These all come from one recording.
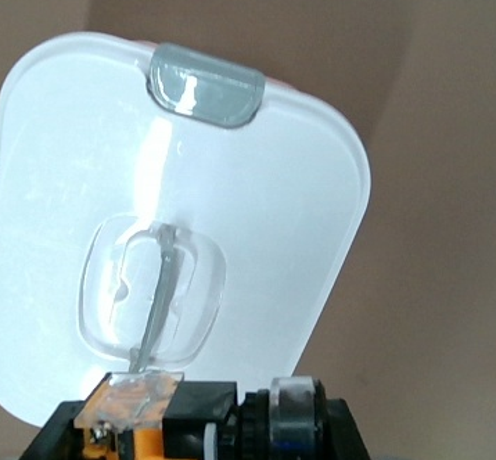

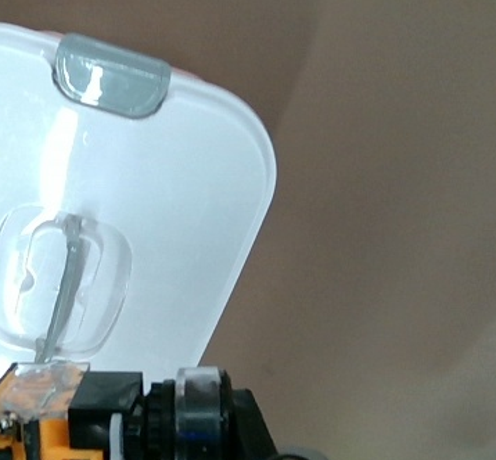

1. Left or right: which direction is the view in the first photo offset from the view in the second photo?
left
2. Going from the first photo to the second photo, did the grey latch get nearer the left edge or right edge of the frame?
left edge
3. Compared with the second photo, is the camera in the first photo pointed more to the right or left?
left
